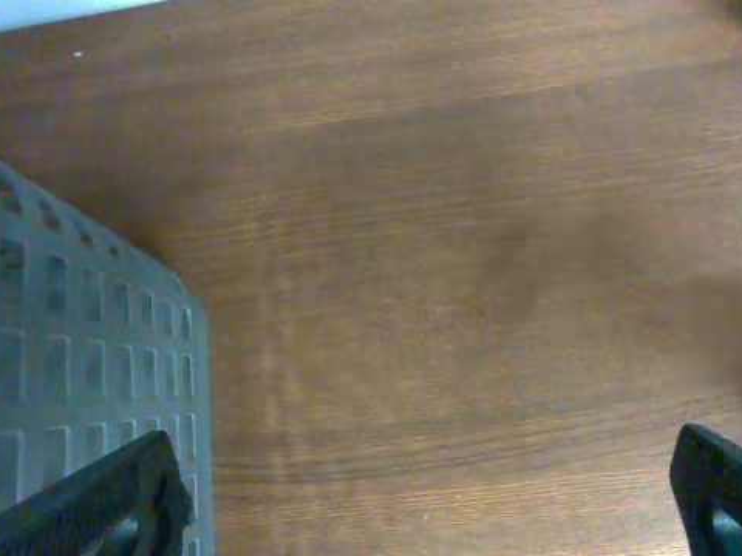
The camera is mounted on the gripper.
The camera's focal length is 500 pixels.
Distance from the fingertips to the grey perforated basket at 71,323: 0.198 m.
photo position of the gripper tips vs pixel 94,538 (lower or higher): Higher.
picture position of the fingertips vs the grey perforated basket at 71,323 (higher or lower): Lower.
